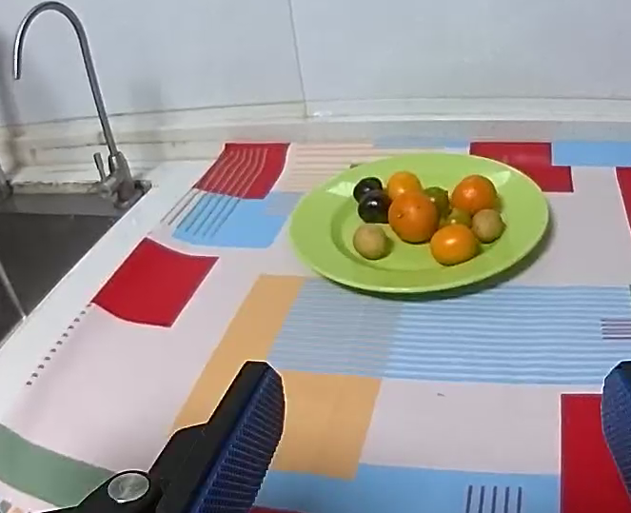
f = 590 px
### How much distance separates the camera from the green plate at (x=521, y=238)?
About 43.6 cm.

### For this image, determine the depth of the spot at pixel (x=605, y=43).
About 49.8 cm.

### how far the fruits at (x=430, y=214) from the green plate at (x=521, y=238)
About 7.4 cm.

### Identify whichever of the spot at pixel (x=359, y=301) and the spot at pixel (x=134, y=37) lies farther from the camera.
The spot at pixel (x=134, y=37).

### What's the z-distance of the fruits at (x=430, y=214) from the camera?
About 45.8 cm.

### What distance separates the spot at pixel (x=77, y=99) from the camera?
About 75.5 cm.

### The spot at pixel (x=359, y=301) is how far from the spot at pixel (x=77, y=99)?
About 54.7 cm.

### How far away from the viewer does the spot at pixel (x=257, y=156) sit?
About 65.6 cm.

